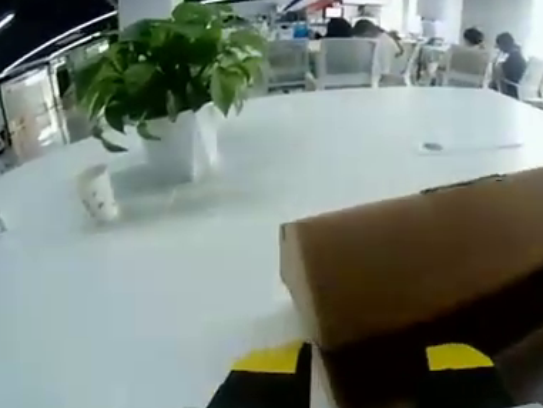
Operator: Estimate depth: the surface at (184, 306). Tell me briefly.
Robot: Roughly 30.0 cm.
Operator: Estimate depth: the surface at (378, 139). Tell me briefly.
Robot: Roughly 59.6 cm.
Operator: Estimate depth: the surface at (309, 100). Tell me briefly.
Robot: Roughly 91.9 cm.
